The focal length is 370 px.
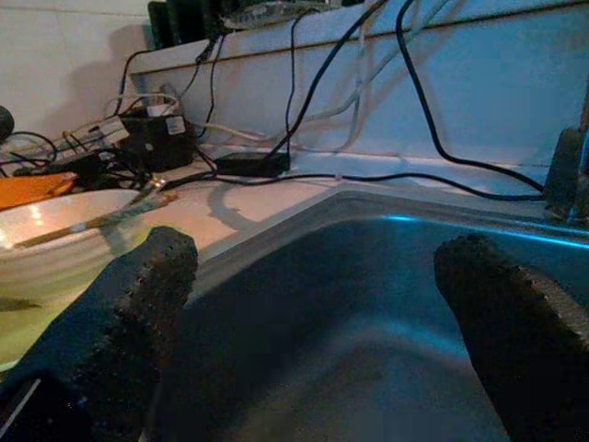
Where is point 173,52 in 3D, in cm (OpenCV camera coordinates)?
(-23.7, -32.4, 73.2)

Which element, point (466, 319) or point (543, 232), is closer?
point (466, 319)

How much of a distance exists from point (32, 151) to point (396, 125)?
2.353ft

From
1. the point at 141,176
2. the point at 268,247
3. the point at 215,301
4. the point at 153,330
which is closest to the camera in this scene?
the point at 153,330

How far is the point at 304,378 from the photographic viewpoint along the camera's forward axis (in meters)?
0.408

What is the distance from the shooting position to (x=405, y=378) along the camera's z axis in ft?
1.338

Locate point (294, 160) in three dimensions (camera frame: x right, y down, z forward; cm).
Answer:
(0.4, -9.2, 62.3)

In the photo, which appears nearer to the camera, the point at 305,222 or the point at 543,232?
the point at 543,232

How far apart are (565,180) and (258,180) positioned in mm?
409

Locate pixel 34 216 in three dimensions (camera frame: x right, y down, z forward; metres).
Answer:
(-0.252, 0.002, 0.359)

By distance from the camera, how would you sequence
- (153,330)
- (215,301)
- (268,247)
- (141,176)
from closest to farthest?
1. (153,330)
2. (215,301)
3. (268,247)
4. (141,176)

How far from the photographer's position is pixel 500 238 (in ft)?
1.194

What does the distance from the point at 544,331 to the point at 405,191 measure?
43.5 cm

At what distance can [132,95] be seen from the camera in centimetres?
82.8

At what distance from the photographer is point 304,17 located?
506 millimetres

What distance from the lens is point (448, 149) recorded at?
0.458 metres

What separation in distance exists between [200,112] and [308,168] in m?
0.299

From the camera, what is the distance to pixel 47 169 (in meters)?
0.584

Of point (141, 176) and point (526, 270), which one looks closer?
point (526, 270)

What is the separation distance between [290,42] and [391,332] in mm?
420

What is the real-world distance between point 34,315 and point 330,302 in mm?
293

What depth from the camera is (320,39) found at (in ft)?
1.637

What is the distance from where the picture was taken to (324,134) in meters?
0.579
